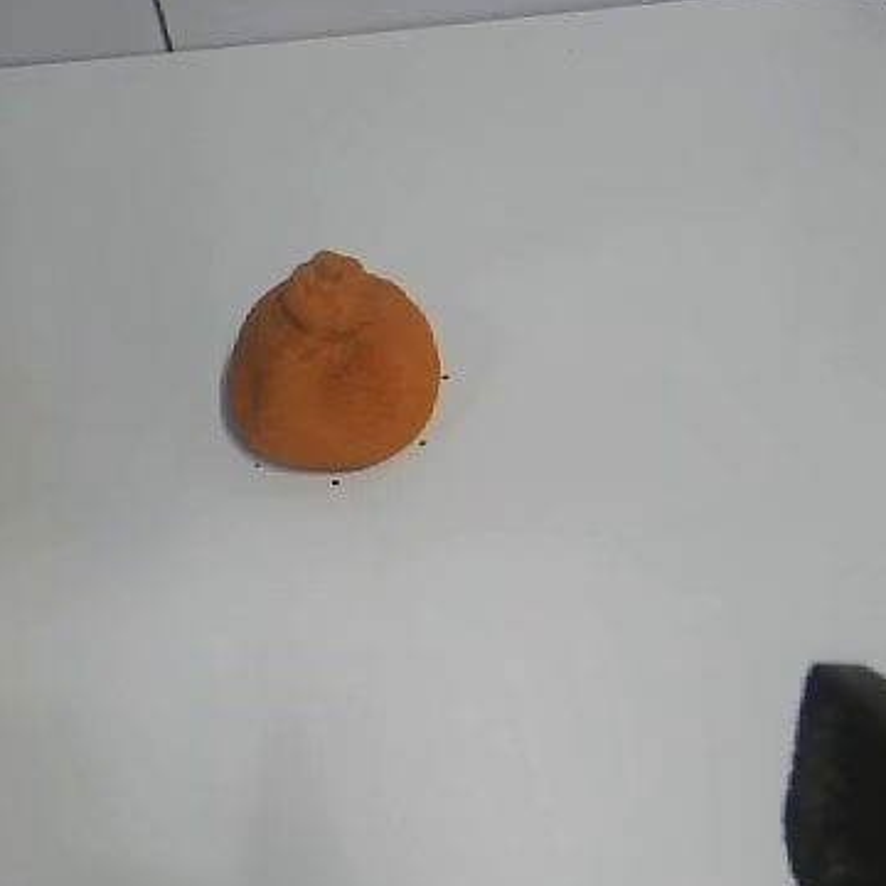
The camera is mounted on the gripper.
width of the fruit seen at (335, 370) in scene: 3.1 inches.
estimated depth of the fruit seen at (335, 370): 18.2 inches.
